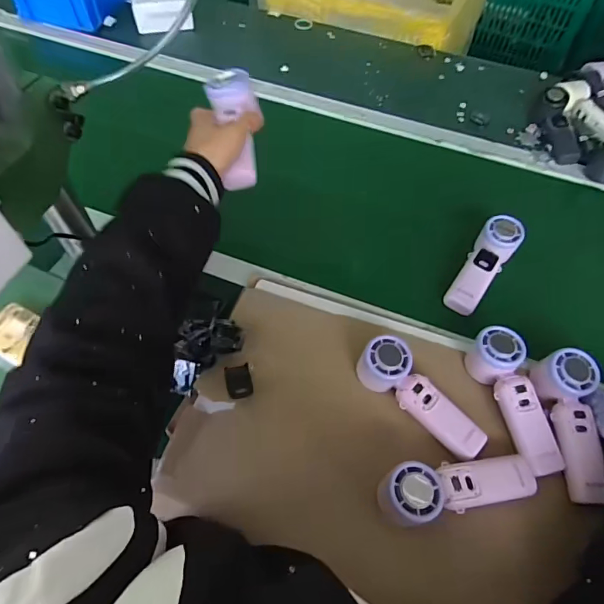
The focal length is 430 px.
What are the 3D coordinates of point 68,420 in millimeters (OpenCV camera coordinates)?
(-146, 74, 269)

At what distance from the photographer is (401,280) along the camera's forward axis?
0.904 meters

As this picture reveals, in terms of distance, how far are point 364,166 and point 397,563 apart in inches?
30.02

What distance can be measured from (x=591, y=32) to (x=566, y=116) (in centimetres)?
82.2

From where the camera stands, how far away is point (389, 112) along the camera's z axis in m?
0.844

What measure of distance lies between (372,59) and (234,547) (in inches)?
37.98

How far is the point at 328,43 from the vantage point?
3.222 feet

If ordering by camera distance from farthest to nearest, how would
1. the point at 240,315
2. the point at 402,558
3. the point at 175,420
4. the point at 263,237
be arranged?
the point at 263,237, the point at 240,315, the point at 175,420, the point at 402,558

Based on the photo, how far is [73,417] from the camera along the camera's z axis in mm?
272

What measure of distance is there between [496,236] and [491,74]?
0.527 m

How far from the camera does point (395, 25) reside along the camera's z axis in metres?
1.007

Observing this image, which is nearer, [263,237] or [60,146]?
[60,146]

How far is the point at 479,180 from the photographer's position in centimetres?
82.0

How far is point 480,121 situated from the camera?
842mm

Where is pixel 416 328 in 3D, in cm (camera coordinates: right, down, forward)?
(15.3, 3.5, 58.0)

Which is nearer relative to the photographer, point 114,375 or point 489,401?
point 114,375

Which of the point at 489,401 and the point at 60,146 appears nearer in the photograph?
the point at 60,146

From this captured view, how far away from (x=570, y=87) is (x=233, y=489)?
928 millimetres

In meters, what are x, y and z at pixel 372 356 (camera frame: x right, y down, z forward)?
(0.081, 0.063, 0.498)

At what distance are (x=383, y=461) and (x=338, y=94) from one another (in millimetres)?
721

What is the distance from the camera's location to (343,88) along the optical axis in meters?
0.897

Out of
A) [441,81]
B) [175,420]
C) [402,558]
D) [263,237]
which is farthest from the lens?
[263,237]

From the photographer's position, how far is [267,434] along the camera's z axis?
0.519 metres
